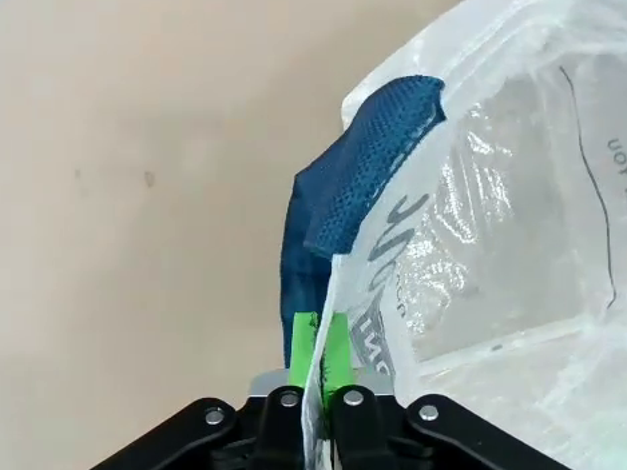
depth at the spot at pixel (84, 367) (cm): 36.1
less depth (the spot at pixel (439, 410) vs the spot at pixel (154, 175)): spot at pixel (439, 410)
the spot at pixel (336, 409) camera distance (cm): 10.7
